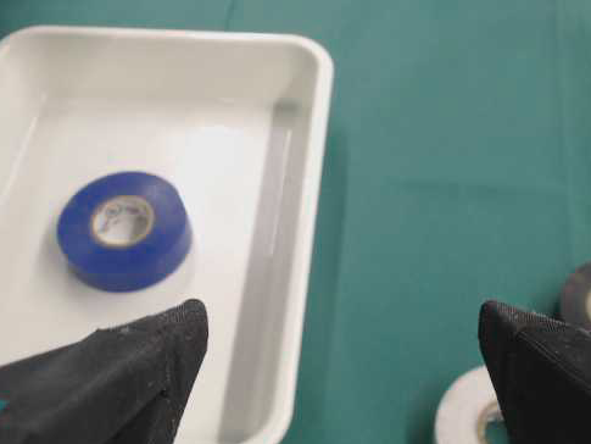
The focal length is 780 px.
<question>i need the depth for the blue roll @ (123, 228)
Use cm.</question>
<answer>Around 46.8 cm.</answer>
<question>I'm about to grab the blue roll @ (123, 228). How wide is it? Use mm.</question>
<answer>I'd estimate 73 mm.</answer>
